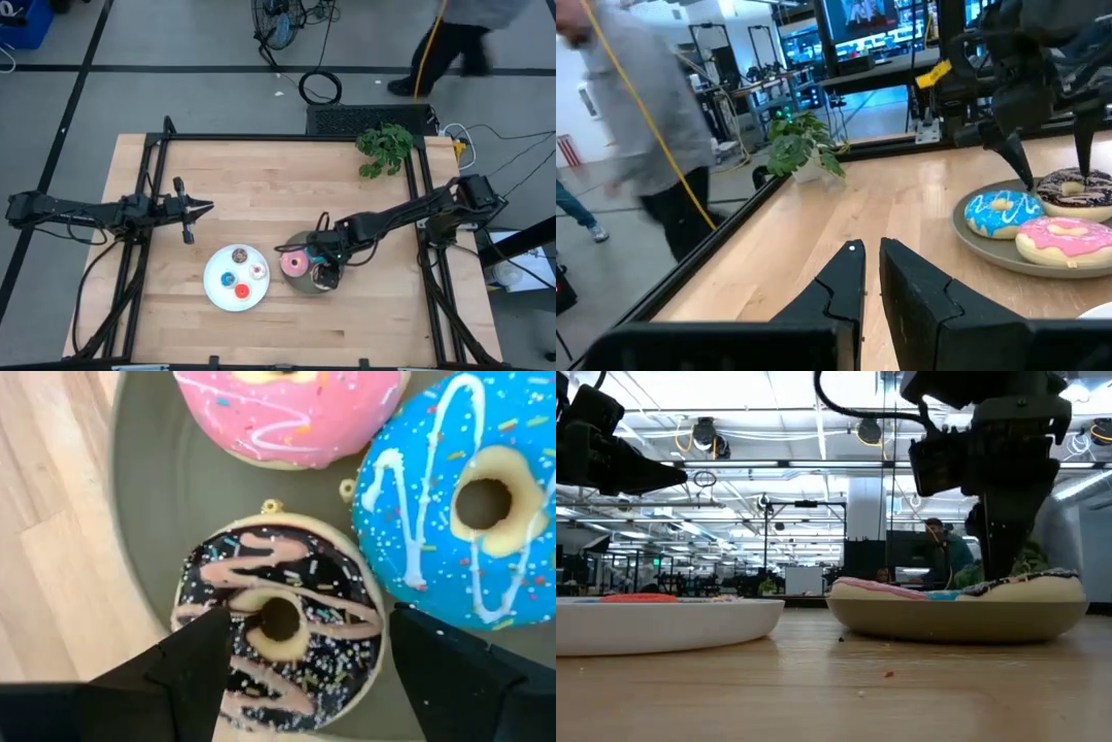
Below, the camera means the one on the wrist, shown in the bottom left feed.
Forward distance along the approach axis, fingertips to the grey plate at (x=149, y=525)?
4.7 cm
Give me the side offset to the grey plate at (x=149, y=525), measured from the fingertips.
6.8 cm to the left
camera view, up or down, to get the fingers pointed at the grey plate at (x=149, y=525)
up
